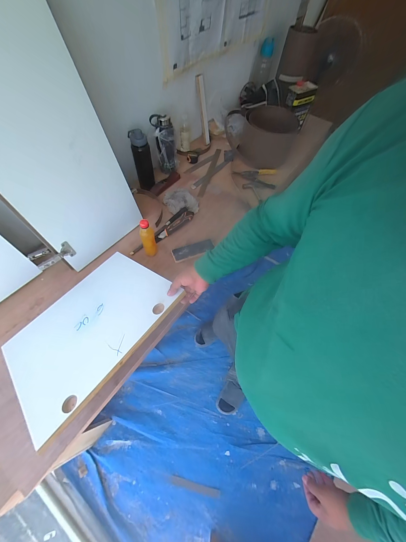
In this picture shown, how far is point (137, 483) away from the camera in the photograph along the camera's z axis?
0.995 meters

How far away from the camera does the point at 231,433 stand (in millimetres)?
1101

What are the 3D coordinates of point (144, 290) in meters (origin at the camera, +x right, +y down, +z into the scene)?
(-0.181, 0.060, 0.653)

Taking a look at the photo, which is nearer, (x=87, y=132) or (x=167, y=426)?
(x=87, y=132)

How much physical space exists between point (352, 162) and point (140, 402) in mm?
1362

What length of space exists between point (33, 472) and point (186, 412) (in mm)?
743

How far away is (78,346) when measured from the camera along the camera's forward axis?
57.8 centimetres

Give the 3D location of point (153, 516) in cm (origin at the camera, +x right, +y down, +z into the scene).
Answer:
(-22.2, 110.8, 95.1)

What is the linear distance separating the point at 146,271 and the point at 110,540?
118.7 centimetres

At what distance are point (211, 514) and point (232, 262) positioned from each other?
123.9 cm

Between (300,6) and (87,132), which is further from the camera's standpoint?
(300,6)

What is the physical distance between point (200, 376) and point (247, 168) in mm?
1210

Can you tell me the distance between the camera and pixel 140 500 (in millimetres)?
974

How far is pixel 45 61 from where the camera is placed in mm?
552

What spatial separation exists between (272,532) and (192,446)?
0.477 meters

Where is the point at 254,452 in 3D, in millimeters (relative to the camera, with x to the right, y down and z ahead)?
(259, 920, 1065)

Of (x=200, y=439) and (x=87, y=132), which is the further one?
(x=200, y=439)

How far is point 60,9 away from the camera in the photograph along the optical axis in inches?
31.16

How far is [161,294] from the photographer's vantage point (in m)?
0.623

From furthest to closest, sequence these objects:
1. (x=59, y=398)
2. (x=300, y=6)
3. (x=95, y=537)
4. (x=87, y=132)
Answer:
(x=300, y=6) > (x=95, y=537) > (x=87, y=132) > (x=59, y=398)

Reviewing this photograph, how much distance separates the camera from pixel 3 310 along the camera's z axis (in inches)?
28.99

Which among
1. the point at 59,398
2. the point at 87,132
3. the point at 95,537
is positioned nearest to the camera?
the point at 59,398

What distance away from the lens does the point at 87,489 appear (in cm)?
97.6
